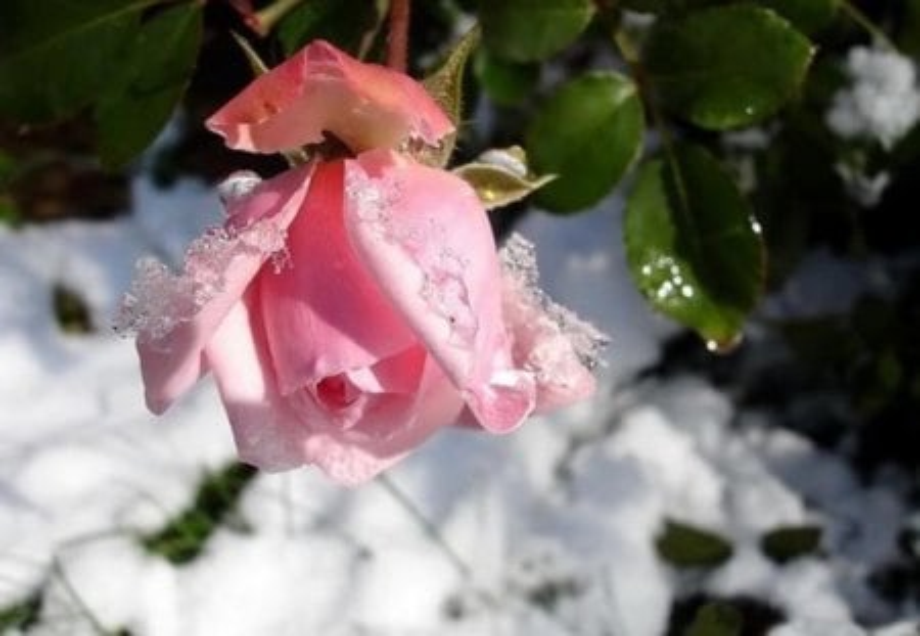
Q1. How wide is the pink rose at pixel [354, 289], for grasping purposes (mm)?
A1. 54 mm

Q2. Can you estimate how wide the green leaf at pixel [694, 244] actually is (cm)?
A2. 2.3 cm

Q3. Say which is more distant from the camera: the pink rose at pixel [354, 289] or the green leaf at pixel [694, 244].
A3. The green leaf

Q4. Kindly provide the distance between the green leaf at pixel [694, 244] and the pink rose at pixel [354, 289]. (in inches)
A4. 5.2 in

